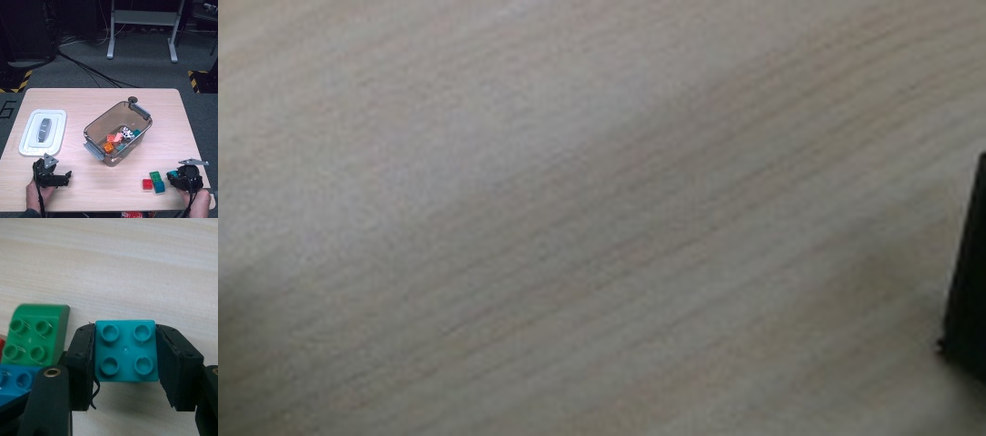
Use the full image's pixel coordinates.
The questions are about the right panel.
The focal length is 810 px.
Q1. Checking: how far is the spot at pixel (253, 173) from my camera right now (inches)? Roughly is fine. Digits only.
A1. 4

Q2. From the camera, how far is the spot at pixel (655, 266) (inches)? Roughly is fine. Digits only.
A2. 4

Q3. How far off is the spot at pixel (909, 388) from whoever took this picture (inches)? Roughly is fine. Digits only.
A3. 4

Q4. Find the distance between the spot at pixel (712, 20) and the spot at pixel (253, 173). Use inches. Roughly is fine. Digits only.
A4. 3

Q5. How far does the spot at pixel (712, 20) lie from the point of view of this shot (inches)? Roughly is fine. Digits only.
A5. 5

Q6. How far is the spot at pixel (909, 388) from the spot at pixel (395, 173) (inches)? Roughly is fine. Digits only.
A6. 3

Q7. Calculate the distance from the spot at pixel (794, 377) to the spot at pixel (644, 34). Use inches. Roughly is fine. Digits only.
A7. 2

